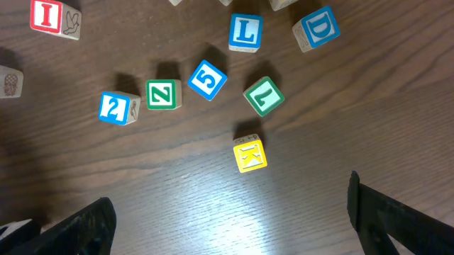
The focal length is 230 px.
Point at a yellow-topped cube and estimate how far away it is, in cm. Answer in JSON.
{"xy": [248, 149], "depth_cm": 24.0}
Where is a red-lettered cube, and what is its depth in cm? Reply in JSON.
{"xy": [55, 18], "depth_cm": 22.0}
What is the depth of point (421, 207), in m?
0.284
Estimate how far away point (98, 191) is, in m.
0.282
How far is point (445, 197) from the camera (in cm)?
28.2
